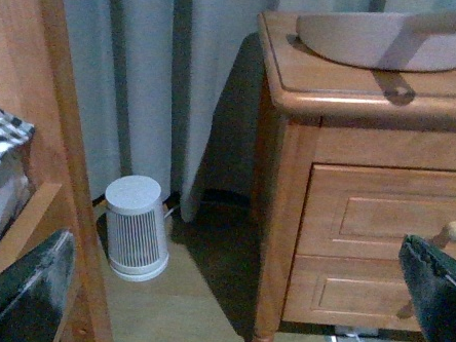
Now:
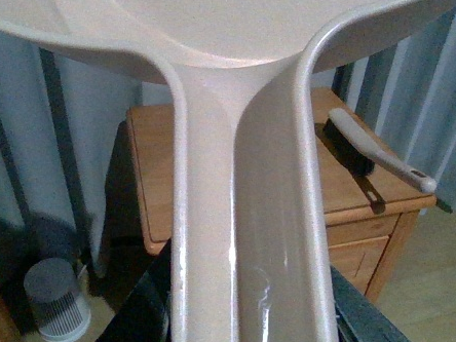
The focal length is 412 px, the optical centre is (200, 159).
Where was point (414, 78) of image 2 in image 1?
out of view
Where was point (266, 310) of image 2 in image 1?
moved
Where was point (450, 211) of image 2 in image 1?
out of view
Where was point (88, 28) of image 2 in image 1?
out of view
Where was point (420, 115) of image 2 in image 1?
out of view
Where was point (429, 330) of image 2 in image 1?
out of view
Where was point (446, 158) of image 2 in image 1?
out of view
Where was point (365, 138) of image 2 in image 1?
out of view
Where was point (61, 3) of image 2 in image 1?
out of view
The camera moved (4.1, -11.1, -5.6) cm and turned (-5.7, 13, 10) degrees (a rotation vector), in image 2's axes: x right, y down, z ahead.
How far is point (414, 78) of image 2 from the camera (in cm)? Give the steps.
In image 1: out of view, so can't triangulate
Estimated depth ≈ 98.3 cm
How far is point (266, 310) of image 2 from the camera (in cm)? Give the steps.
In image 1: it moved, so can't triangulate
Estimated depth ≈ 7.8 cm
